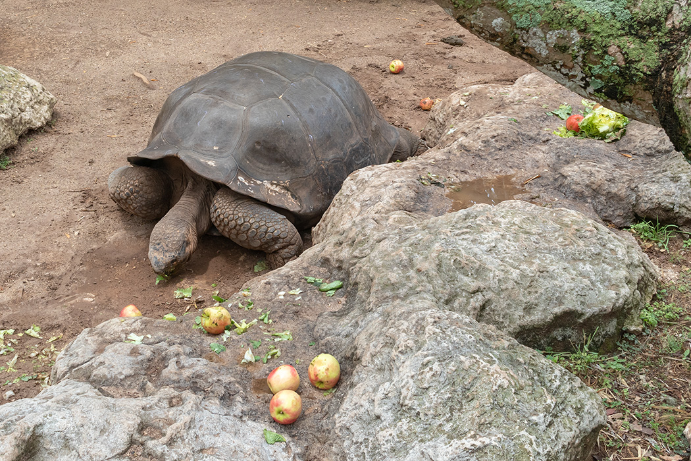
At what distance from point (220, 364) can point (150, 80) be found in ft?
20.1

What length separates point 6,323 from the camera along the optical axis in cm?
380

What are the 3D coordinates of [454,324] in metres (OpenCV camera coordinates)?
(0.42, 0.36, 2.11)

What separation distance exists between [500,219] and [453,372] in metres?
1.17

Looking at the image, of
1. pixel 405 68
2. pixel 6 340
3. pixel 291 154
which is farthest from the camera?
pixel 405 68

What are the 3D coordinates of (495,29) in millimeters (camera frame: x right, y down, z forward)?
(499, -670, 1807)

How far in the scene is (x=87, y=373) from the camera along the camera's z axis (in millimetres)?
2160

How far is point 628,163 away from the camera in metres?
3.97

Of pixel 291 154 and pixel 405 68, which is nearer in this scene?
pixel 291 154

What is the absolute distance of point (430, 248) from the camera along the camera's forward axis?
8.87 feet

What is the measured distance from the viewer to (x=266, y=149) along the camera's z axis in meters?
4.42

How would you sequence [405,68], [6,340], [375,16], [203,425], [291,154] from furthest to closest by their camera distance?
[375,16], [405,68], [291,154], [6,340], [203,425]

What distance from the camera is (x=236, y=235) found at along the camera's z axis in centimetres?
438

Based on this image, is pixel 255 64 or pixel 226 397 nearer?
pixel 226 397

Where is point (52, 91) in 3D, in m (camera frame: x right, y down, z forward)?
(-3.83, -1.81, 7.08)

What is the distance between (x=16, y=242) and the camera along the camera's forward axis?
459cm

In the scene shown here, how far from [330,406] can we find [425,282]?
2.48 feet

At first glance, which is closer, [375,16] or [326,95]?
[326,95]

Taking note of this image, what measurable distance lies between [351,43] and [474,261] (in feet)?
23.5

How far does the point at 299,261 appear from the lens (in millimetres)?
3211

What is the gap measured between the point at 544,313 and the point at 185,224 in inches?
113

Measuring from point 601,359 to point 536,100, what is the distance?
2.94 metres

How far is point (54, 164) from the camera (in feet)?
18.6
